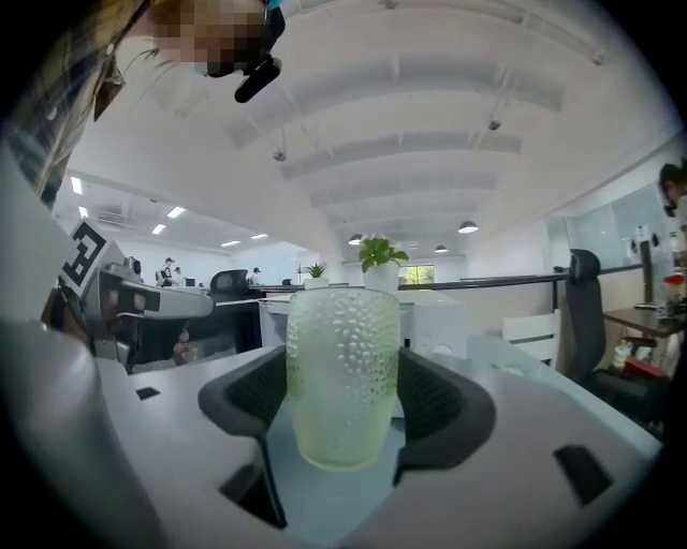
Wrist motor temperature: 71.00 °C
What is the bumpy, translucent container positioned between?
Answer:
It is between the two dark jaws of the gripper.
For the log: distance between the surface at (374, 137) and the cup @ (344, 370)? In metres, please. Digits only.
Answer:
3.55
From where the camera is, is the surface at (380, 153) the more distant one compared to the surface at (319, 380)? Answer yes or no.
Answer:
yes
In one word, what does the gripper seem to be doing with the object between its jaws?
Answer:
Grasping
From the camera's point of view, is the surface at (385, 213) more than 10 m away? Answer yes or no.
Answer:
no
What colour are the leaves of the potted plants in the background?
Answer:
The leaves are green.
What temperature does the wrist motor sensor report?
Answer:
71.00 °C
Camera-to-cup @ (344, 370) range? In metres, please. Digits only.
Answer:
0.07
